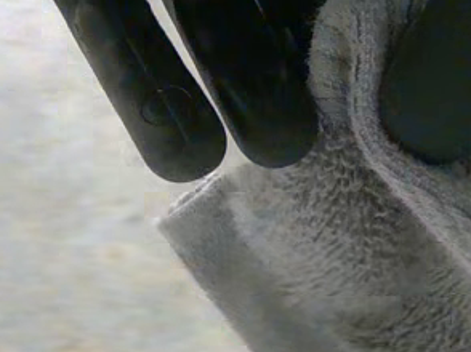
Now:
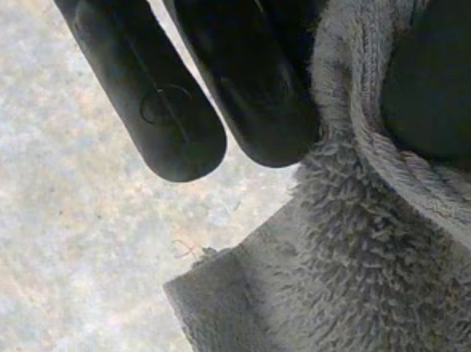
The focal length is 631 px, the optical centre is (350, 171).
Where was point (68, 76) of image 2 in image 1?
out of view
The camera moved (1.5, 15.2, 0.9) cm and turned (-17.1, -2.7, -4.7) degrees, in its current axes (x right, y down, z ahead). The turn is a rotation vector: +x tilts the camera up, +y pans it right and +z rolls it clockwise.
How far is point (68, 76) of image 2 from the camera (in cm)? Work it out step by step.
Match in image 1: out of view, so can't triangulate
Estimated depth ≈ 60.7 cm
